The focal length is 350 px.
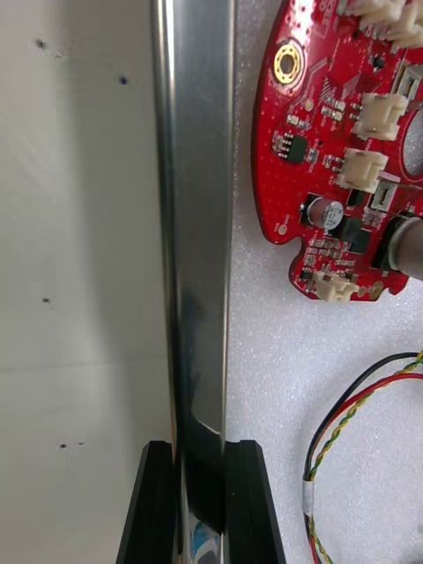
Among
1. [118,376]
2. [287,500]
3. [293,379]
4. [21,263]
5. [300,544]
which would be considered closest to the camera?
[21,263]

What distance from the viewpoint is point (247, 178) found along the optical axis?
117 millimetres

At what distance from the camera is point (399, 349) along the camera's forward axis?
174 mm

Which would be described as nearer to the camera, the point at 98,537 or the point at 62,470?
the point at 62,470

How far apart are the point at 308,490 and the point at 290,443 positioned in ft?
0.116

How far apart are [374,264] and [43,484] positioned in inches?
6.25

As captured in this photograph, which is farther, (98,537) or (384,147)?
(98,537)

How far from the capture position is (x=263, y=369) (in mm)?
154

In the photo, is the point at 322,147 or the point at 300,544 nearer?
the point at 322,147

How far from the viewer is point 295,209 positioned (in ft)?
0.374

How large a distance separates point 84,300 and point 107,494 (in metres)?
0.096

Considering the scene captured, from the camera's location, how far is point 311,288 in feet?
0.428

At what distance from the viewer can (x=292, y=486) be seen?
0.190 m

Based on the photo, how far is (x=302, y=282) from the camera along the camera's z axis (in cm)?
12.8

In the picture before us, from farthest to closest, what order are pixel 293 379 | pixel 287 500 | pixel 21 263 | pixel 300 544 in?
pixel 300 544 > pixel 287 500 > pixel 293 379 > pixel 21 263

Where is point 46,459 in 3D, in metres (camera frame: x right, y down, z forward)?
(-0.062, 0.070, 0.135)

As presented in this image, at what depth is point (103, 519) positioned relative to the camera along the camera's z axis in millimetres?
158

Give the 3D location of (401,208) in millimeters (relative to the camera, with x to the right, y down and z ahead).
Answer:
(74, -27, 129)

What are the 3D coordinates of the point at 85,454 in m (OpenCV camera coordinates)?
(-0.048, 0.070, 0.139)

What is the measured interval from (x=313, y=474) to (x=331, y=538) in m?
0.088

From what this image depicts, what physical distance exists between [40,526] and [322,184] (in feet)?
0.590

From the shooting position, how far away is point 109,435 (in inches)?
5.47

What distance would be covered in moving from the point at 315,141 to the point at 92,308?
0.292 feet
